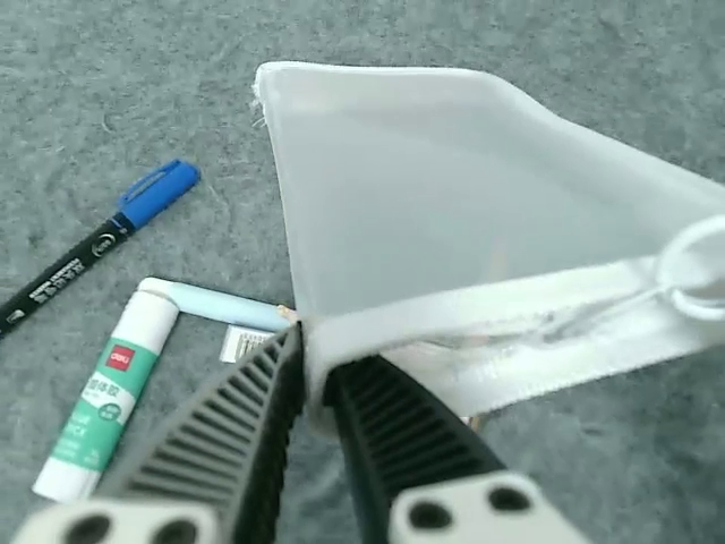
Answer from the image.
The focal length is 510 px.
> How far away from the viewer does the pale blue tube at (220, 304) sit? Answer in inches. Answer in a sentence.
From the viewpoint of this photo, the pale blue tube at (220, 304) is 9 in away.
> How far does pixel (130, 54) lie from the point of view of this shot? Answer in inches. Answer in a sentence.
The range from the camera to pixel (130, 54) is 12 in.
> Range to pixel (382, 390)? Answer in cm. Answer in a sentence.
Measured from the camera, pixel (382, 390) is 11 cm away.
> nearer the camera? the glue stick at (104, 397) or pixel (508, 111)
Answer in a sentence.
From the camera's viewpoint, the closer of the glue stick at (104, 397) and pixel (508, 111) is the glue stick at (104, 397).
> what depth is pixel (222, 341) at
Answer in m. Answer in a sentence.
Pixel (222, 341) is at a depth of 0.23 m.
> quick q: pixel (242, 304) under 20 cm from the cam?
no
